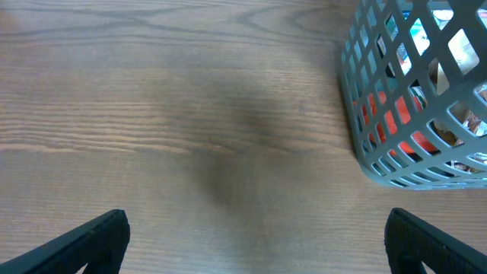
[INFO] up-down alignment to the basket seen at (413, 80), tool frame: up 2.9 cm
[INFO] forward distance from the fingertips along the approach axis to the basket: 11.4 cm
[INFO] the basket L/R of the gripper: right
